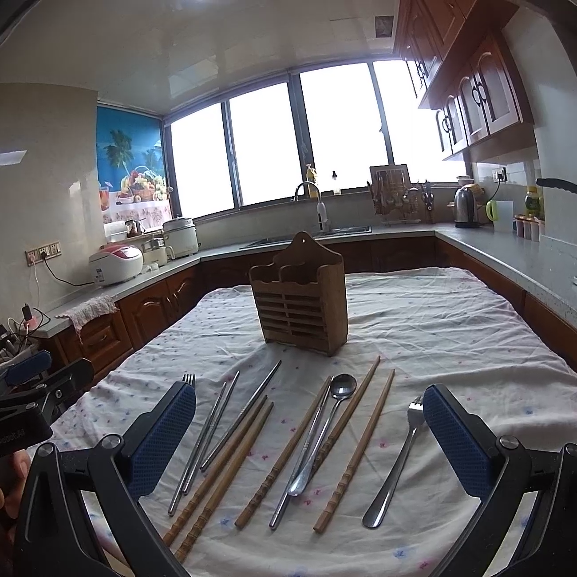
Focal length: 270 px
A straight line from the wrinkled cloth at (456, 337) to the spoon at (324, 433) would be 272 millimeters long.
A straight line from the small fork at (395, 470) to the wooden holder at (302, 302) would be 274 millimeters long.
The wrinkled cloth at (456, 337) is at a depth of 395 millimeters.
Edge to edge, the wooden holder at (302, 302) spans 161 millimeters.
